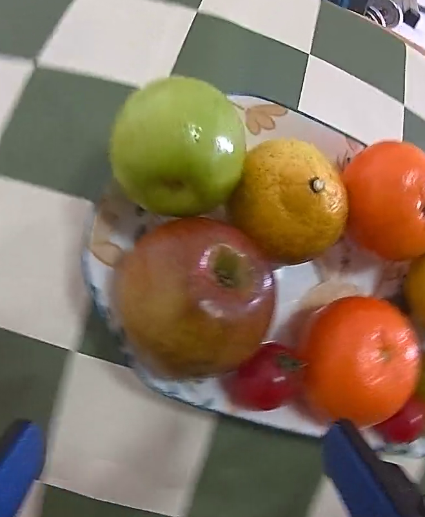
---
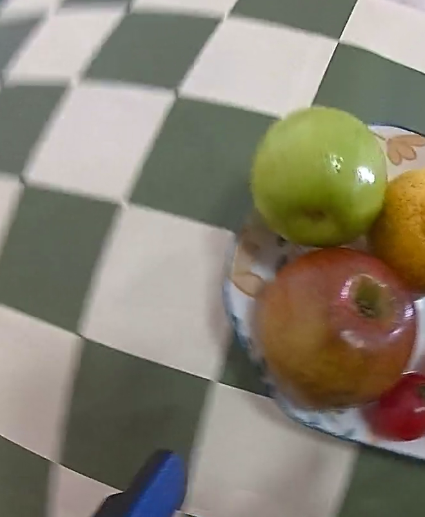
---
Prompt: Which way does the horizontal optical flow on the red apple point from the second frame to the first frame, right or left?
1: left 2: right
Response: 1

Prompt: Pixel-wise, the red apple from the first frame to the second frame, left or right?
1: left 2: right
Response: 2

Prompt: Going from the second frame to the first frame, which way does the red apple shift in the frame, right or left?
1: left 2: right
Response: 1

